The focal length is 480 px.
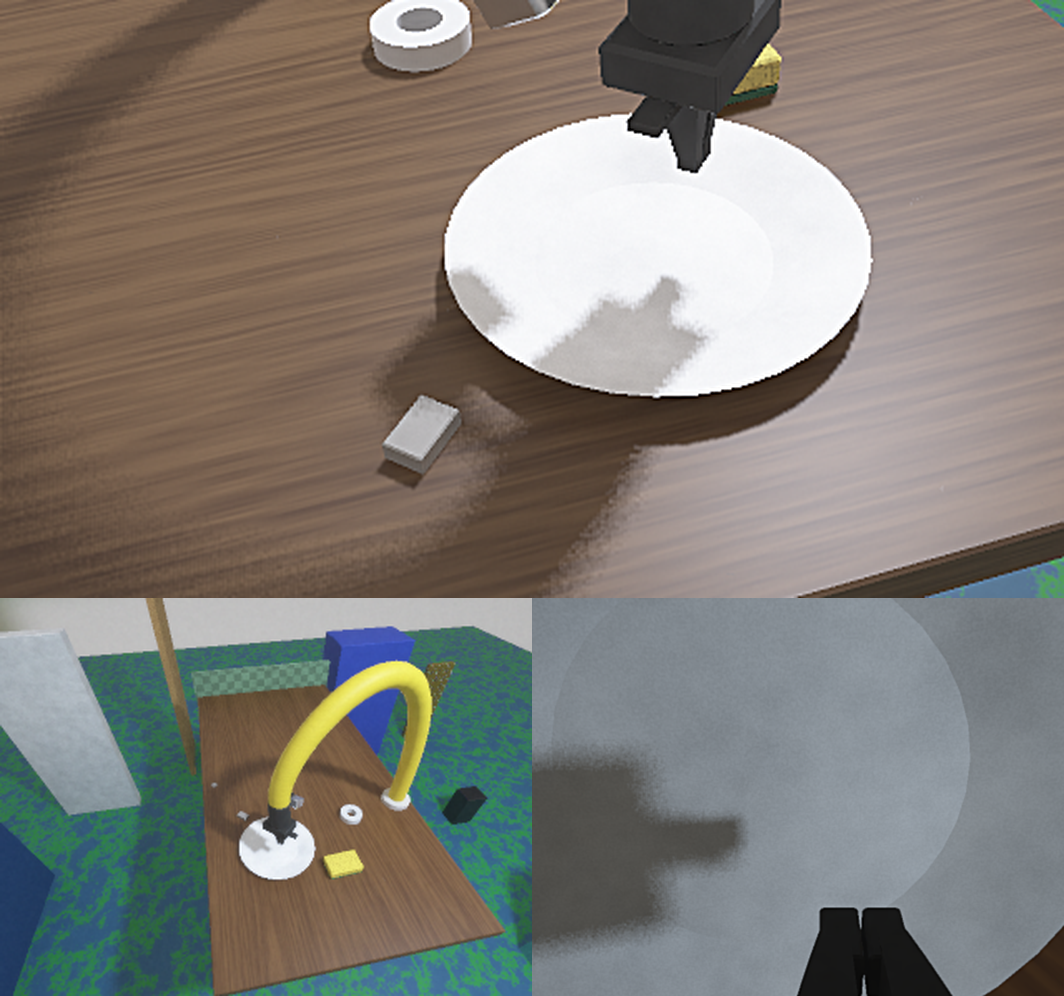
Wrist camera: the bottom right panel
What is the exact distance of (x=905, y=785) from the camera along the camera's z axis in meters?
0.150

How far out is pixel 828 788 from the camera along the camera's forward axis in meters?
0.150

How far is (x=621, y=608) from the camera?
4.98 inches

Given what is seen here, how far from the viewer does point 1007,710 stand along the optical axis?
5.41 inches

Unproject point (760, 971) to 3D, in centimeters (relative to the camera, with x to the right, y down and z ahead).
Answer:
(-1.4, 6.5, 17.5)

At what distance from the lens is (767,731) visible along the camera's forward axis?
0.464 feet

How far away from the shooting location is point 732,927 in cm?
17.1

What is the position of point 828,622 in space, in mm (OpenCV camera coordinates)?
(8, -46, 130)

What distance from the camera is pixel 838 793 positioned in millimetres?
150

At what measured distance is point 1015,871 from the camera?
0.156 meters

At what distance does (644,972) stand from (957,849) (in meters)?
0.118

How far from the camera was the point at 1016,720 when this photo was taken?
138 mm

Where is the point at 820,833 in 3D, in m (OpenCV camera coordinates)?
(0.008, 0.012, 0.156)
